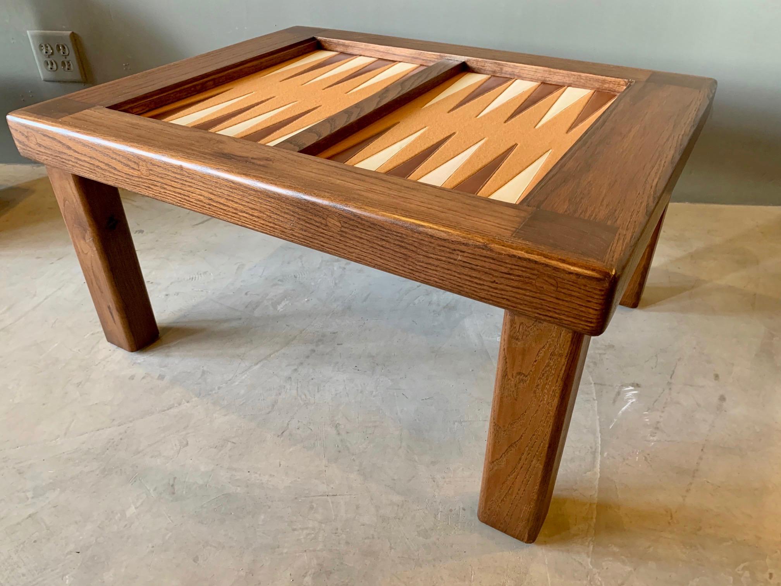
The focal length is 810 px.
how wide the outlet cover plate is?
A. 0.4 ft
B. 0.6 ft
A
Next: the outlet cover plate or the brown triangle @ column 226, row 116, which is closer to the camera?
A. the outlet cover plate
B. the brown triangle
B
